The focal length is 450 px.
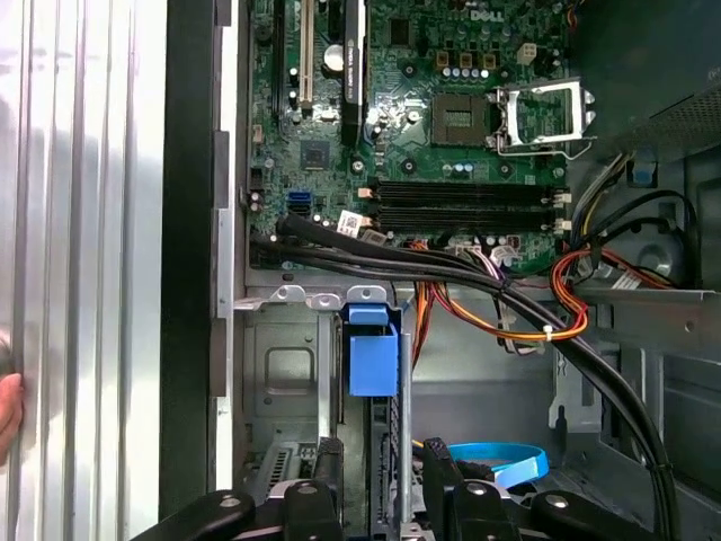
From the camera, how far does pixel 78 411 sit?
1.107 ft

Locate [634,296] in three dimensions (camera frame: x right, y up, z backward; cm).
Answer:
(16.4, -1.3, -26.4)

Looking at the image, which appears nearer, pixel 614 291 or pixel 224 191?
pixel 224 191

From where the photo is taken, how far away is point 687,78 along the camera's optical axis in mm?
238

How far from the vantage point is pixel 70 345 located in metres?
0.338

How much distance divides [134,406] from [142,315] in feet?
0.230

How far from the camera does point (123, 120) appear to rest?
0.341 m

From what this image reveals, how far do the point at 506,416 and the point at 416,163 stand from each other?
8.35 inches

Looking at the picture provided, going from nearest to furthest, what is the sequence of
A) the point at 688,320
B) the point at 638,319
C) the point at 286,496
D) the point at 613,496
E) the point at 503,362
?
1. the point at 286,496
2. the point at 688,320
3. the point at 638,319
4. the point at 613,496
5. the point at 503,362

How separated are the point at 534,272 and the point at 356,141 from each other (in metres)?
0.165

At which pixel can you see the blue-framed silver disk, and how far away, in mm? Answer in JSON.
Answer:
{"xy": [372, 363], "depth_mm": 193}

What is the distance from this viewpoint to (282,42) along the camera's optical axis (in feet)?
1.075

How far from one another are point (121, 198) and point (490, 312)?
0.986 ft

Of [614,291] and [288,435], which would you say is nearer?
[614,291]

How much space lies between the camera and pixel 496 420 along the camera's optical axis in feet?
1.167

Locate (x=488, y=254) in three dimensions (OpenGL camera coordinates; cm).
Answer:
(9.5, 1.6, -33.1)

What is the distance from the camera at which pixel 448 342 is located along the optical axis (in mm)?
355

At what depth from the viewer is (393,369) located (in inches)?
7.66
